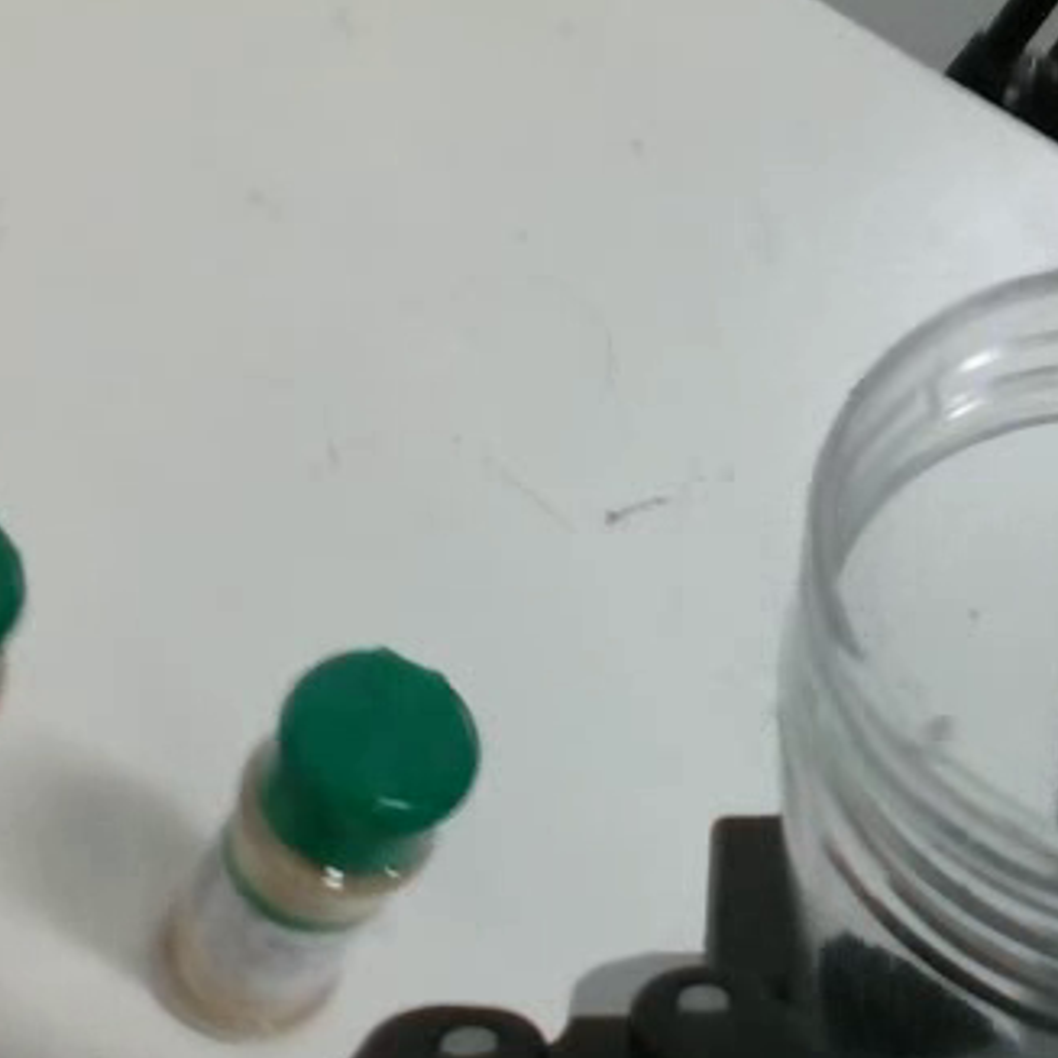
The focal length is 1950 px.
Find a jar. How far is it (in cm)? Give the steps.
Pixel: (367, 761)
Opposite edges: (237, 804), (392, 892)
Apparent size = sqrt((392 - 237)^2 + (892 - 804)^2) = 178 px
Real size: about 3.2 cm
Distance = focal length * real size / apparent size = 1950 * 3.2 / 178 = 35.1 cm
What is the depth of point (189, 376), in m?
0.49
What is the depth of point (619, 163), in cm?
60.1
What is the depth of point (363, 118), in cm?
56.1
